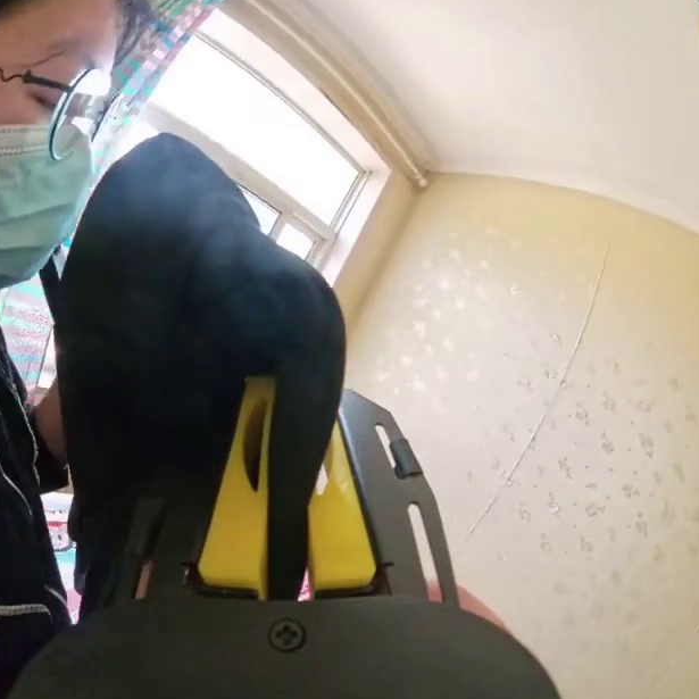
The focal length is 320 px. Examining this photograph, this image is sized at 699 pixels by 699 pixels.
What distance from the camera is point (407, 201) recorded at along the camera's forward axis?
2119 millimetres

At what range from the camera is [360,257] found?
2.007m

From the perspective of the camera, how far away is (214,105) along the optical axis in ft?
4.127

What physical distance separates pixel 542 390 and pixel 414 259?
1.078 metres

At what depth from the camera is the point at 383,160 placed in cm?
185.0

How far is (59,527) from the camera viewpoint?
2.255 feet

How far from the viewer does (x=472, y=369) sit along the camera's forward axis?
1.545m

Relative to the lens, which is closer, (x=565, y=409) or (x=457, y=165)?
(x=565, y=409)

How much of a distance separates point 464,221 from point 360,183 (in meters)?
0.722

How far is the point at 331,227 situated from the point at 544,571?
7.012 ft

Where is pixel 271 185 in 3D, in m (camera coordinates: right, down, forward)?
(-0.387, -0.896, 1.582)

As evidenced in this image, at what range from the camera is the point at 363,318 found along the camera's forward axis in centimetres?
205.5

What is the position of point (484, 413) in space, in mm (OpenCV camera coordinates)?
(646, 281, 1436)

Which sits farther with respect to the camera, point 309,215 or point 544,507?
point 309,215

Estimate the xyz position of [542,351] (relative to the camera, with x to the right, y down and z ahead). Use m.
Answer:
(0.903, -0.011, 1.369)

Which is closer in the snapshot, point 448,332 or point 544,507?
point 544,507

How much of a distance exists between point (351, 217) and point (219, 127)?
0.977 meters

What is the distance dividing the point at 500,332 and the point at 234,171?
152.0 cm

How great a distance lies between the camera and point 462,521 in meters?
1.303

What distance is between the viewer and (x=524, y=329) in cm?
145.4

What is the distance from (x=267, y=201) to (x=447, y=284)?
1084 mm
